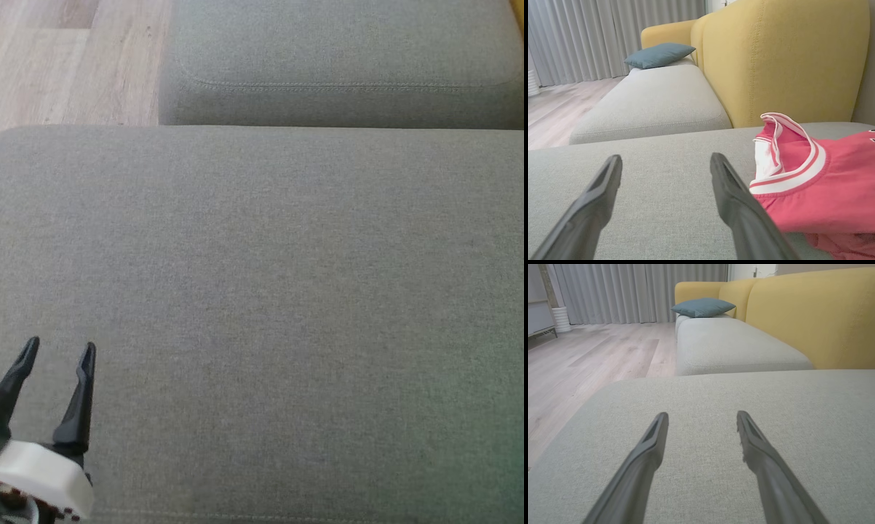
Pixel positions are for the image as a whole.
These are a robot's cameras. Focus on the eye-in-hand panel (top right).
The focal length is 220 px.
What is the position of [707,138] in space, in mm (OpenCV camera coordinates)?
(12, 19, 476)

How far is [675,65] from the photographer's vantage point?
1.604 metres

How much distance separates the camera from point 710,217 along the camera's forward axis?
0.885ft

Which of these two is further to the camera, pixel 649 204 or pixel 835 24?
pixel 835 24

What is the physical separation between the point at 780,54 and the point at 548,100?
2955mm

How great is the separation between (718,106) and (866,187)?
59.1 cm

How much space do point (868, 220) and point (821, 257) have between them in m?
0.062

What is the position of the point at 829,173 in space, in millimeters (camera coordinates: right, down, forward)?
(133, 46, 250)

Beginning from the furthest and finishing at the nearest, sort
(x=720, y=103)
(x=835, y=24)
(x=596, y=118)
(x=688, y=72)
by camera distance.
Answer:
(x=688, y=72), (x=720, y=103), (x=596, y=118), (x=835, y=24)

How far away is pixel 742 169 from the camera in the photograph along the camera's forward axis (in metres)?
0.356

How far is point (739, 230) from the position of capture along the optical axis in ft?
0.250

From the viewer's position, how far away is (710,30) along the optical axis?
1221mm

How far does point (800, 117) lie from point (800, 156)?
1.306ft

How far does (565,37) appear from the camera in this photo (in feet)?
10.935

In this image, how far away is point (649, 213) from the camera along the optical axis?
0.276 metres

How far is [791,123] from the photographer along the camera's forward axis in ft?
1.084

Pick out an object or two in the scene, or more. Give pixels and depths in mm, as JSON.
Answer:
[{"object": "jersey", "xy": [850, 188], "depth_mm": 231}, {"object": "blue pillow", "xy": [659, 55], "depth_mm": 1717}]
